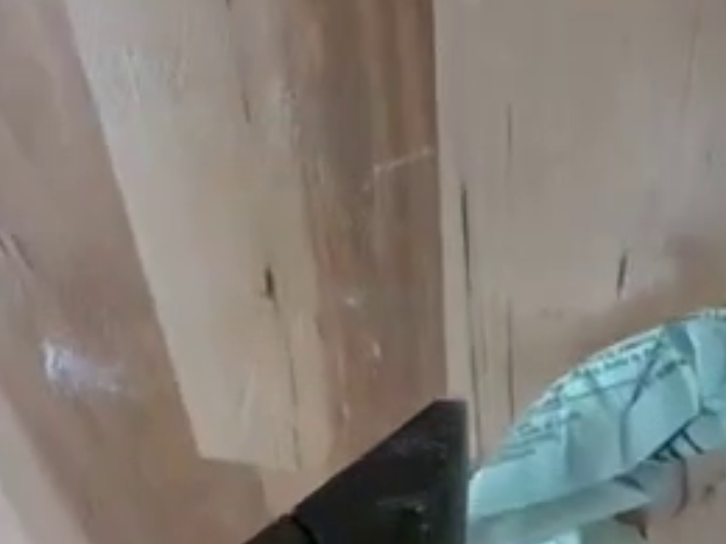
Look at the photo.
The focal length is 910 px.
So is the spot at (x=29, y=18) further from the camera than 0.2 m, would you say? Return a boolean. false
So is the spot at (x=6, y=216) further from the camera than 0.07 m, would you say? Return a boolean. true
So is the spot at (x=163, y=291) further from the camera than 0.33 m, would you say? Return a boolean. false
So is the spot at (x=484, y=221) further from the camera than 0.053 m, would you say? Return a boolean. true
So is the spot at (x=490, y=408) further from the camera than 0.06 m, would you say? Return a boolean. true
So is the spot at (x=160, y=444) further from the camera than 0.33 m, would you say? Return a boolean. false
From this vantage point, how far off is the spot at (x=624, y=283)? Looks like 0.116 m.
